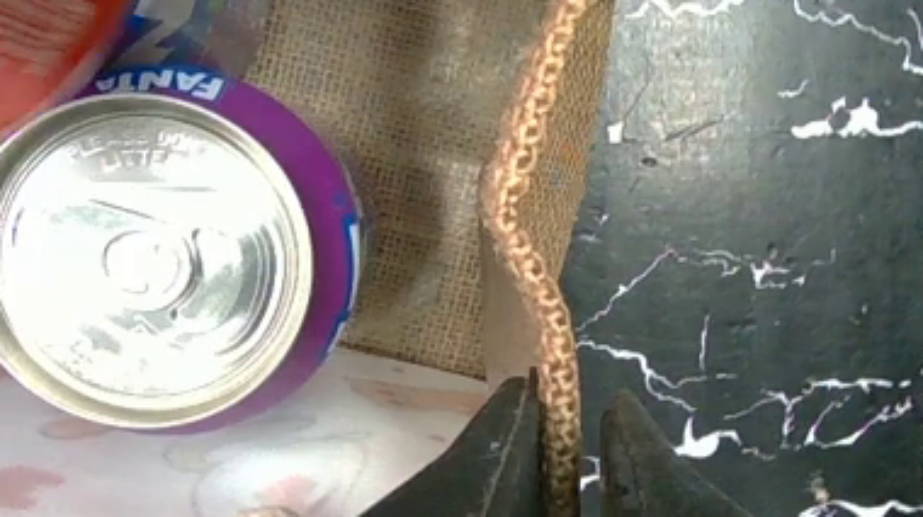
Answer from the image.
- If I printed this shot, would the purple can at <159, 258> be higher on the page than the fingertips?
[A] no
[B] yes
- [B]
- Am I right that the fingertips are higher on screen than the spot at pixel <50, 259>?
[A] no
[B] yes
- [A]
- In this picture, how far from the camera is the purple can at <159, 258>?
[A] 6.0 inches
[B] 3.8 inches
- [A]
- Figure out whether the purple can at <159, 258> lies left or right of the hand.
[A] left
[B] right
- [A]
